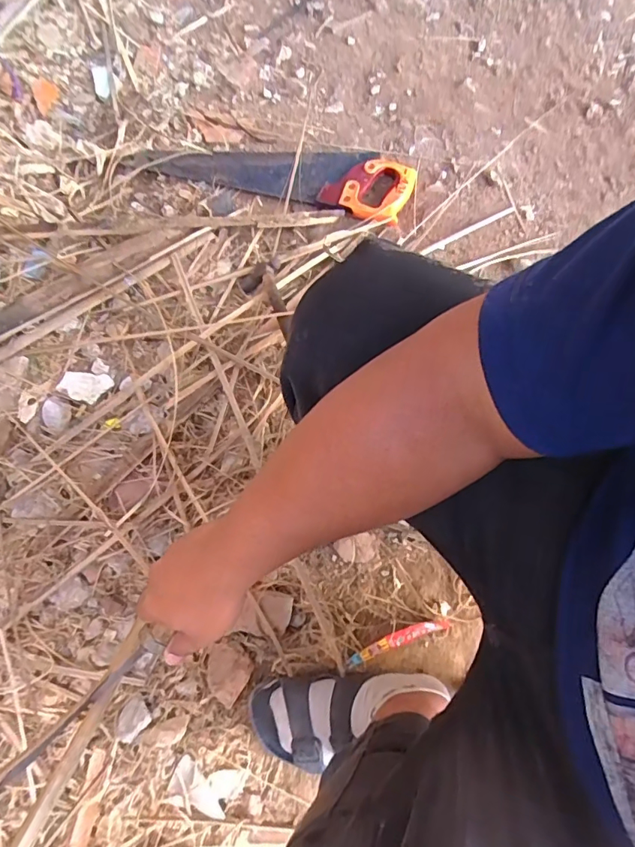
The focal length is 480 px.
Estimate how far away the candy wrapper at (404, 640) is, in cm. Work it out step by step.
Edge pixels: (346, 663), (449, 620)
Real size ≈ 15.9 cm
Apparent size = √((449 - 346)² + (663 - 620)²) = 112 px
Depth = focal length · real size / apparent size = 480 · 15.9 / 112 = 68.1 cm
